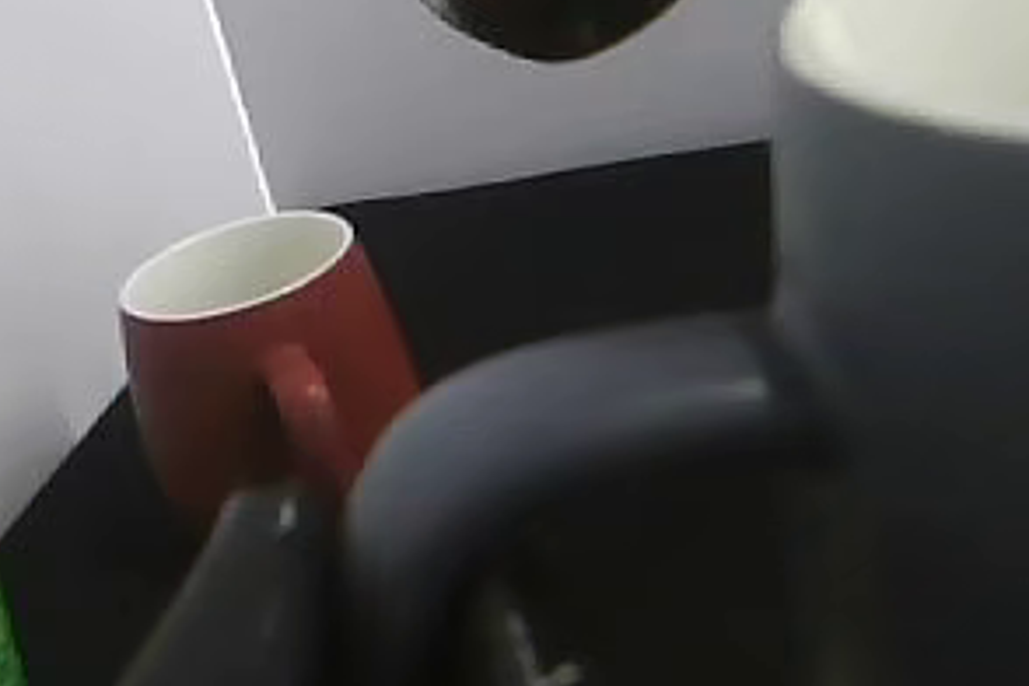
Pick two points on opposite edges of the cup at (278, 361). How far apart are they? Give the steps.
Real size ≈ 8.0 cm
Edge pixels: (133, 403), (396, 328)
Apparent size = √((396 − 133)² + (403 − 328)²) = 273 px
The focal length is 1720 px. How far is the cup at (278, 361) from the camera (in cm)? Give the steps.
Depth = focal length × real size / apparent size = 1720 × 8.0 / 273 = 50.4 cm
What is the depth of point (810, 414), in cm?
9.3
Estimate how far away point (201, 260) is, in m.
0.542
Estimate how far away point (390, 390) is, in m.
0.504
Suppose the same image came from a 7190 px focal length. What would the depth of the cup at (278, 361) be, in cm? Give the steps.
Depth = focal length × real size / apparent size = 7190 × 8.0 / 273 = 210.7 cm
